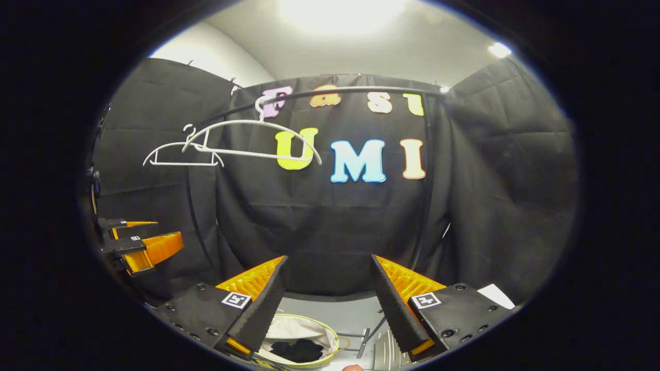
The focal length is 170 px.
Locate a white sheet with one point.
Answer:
[495, 294]

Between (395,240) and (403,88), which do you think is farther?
(395,240)

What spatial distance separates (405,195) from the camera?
957 millimetres

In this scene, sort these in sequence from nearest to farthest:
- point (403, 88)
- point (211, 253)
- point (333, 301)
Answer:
point (403, 88) < point (211, 253) < point (333, 301)

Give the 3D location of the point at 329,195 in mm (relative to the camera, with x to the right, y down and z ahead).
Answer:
(-13, 36, 1005)

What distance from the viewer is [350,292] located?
3.309 ft

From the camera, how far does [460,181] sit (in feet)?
2.57

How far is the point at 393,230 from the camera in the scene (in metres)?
0.97

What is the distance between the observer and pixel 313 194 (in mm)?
1009

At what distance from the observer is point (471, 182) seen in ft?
2.29

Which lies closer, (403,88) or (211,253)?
(403,88)

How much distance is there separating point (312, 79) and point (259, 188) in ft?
3.53

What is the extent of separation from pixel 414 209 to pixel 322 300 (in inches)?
40.50

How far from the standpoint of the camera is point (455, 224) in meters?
0.80

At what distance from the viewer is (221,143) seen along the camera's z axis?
40.28 inches

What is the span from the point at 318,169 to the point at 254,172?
1.416 ft

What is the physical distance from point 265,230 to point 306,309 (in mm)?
766

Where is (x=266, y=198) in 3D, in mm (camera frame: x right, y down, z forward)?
(-420, 61, 1007)
